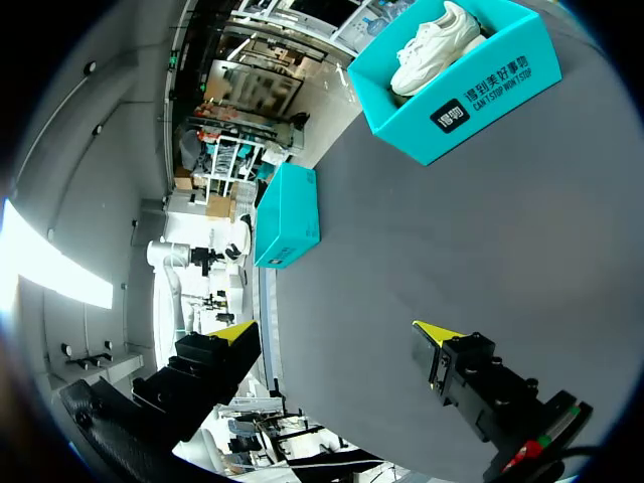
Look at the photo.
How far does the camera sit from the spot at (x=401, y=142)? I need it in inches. That's 12.0 in.
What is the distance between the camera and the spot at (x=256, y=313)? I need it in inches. 56.2 in or so.
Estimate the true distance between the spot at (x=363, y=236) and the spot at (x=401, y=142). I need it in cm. 25.2 cm or so.
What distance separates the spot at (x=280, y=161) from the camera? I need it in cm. That's 340.2 cm.
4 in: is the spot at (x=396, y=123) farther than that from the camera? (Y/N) Y.
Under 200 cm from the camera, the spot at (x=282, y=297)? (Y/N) Y.
